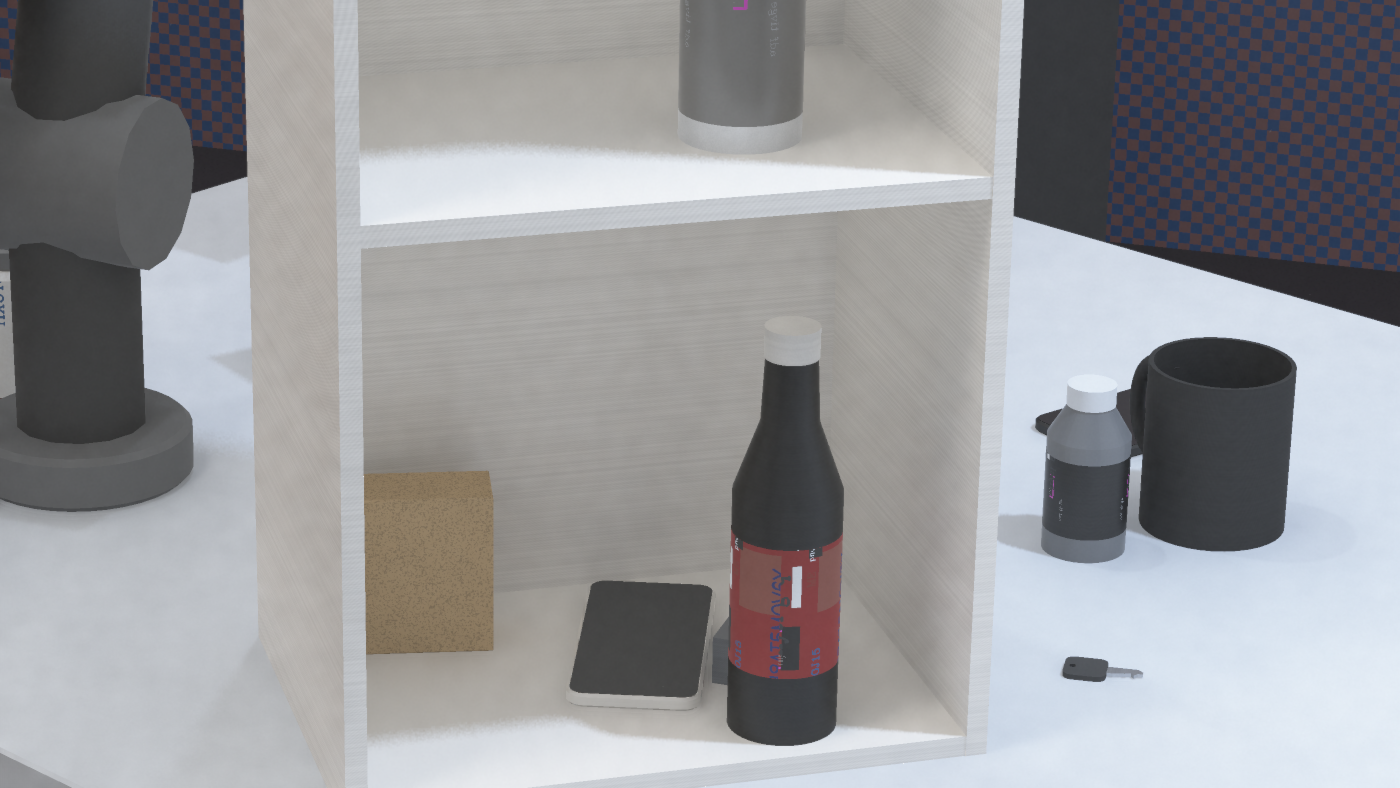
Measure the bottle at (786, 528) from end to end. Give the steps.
Actual size ≈ 23.7 cm
Opposite edges: (780, 745), (793, 316)
Size in pixels = √((793 − 780)² + (745 − 316)²) = 429 px
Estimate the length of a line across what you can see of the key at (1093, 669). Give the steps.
Actual size ≈ 4.5 cm
Opposite edges: (1064, 666), (1142, 675)
Size in pixels = √((1142 − 1064)² + (675 − 666)²) = 79 px
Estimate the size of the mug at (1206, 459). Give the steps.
Actual size ≈ 13.8 cm
Opposite edges: (1200, 549), (1216, 337)
Size in pixels = √((1216 − 1200)² + (549 − 337)²) = 213 px
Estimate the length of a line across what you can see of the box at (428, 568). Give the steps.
Actual size ≈ 10.2 cm
Opposite edges: (427, 472), (430, 652)
Size in pixels = √((430 − 427)² + (652 − 472)²) = 180 px
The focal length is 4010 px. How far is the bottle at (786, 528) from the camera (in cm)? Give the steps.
Distance from the camera = focal length × actual size ÷ size in pixels = 4010 × 23.7 ÷ 429 = 221.5 cm
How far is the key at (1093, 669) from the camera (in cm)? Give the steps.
Distance from the camera = focal length × actual size ÷ size in pixels = 4010 × 4.5 ÷ 79 = 228.4 cm
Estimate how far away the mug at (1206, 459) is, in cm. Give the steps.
Distance from the camera = focal length × actual size ÷ size in pixels = 4010 × 13.8 ÷ 213 = 259.8 cm
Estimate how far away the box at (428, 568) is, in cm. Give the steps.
Distance from the camera = focal length × actual size ÷ size in pixels = 4010 × 10.2 ÷ 180 = 227.2 cm
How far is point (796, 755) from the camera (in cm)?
215.5
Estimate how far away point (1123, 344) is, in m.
2.778
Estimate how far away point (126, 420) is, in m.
2.494
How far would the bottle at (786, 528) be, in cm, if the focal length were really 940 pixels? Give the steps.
Distance from the camera = focal length × actual size ÷ size in pixels = 940 × 23.7 ÷ 429 = 51.9 cm
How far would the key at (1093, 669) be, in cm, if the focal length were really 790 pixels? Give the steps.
Distance from the camera = focal length × actual size ÷ size in pixels = 790 × 4.5 ÷ 79 = 45.0 cm
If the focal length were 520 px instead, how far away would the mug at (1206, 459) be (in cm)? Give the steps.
Distance from the camera = focal length × actual size ÷ size in pixels = 520 × 13.8 ÷ 213 = 33.7 cm
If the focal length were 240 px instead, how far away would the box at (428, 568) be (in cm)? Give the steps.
Distance from the camera = focal length × actual size ÷ size in pixels = 240 × 10.2 ÷ 180 = 13.6 cm
